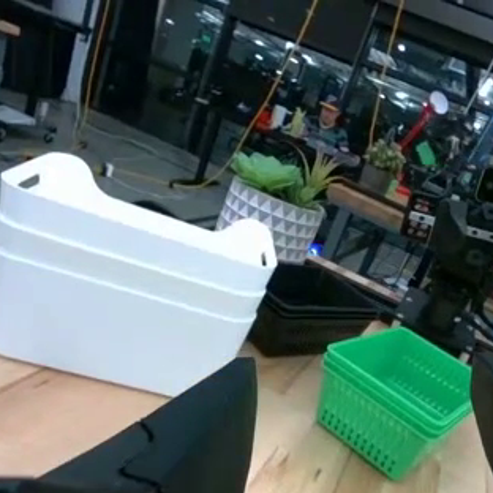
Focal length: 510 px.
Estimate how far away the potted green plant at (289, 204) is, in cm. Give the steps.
Physical span ~ 12.6 cm
Edges: (232, 183), (323, 216)
Span in the image = sqrt((323 - 232)**2 + (216 - 183)**2) = 97 px
Depth = focal length * physical span / span in the image = 510 * 12.6 / 97 = 66.2 cm
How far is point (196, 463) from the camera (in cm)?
7.0
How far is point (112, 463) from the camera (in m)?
0.062
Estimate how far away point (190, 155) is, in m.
4.506
